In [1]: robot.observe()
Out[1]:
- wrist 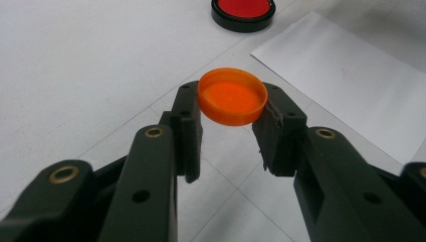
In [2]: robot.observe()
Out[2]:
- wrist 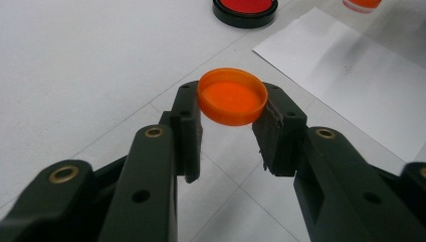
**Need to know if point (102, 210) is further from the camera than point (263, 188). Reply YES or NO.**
NO

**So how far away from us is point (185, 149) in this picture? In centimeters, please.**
Approx. 8.4 centimeters

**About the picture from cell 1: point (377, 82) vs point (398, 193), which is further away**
Point (377, 82)

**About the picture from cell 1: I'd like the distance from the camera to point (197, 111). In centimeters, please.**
Approx. 9.4 centimeters

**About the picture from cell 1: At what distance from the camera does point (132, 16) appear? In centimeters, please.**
Approx. 23.4 centimeters

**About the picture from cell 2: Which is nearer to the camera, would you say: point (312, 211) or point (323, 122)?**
Point (312, 211)

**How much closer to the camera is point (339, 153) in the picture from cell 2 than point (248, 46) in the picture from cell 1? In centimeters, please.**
14.8 centimeters

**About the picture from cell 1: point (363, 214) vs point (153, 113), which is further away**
Point (153, 113)

